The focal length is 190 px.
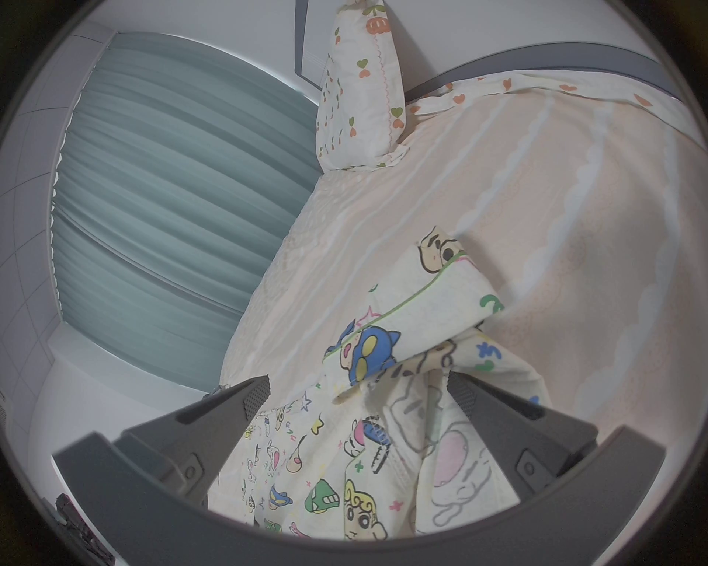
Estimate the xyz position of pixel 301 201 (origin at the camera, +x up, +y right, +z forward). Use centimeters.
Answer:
(58.7, -37.0, 127.2)

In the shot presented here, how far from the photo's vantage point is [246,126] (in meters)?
0.90

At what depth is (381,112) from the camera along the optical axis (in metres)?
0.29

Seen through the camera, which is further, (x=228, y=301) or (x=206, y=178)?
(x=228, y=301)

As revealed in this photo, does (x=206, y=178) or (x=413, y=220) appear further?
(x=206, y=178)

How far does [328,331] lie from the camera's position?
9.54 inches

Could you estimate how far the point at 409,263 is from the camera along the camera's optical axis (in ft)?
0.42

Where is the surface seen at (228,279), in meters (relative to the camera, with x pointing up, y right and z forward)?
(0.028, -0.998, 1.359)

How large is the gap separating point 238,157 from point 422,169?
129.4 cm

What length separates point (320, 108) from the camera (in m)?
0.61

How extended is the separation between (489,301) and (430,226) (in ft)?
0.40

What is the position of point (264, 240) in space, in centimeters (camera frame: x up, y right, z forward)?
(31.3, -65.3, 130.9)

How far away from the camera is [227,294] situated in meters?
1.41

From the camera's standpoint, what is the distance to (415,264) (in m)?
0.12

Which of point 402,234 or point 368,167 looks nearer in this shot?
point 402,234

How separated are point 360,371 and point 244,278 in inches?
61.44

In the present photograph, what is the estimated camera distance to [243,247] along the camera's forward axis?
1276 mm

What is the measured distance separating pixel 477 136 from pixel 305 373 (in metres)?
0.39

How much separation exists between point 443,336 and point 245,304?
1.74m

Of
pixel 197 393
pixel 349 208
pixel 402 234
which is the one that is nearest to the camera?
pixel 402 234

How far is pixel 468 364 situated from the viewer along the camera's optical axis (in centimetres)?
7.8

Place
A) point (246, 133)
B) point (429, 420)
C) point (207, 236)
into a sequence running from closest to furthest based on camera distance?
point (429, 420) < point (246, 133) < point (207, 236)

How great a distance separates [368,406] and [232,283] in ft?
5.33
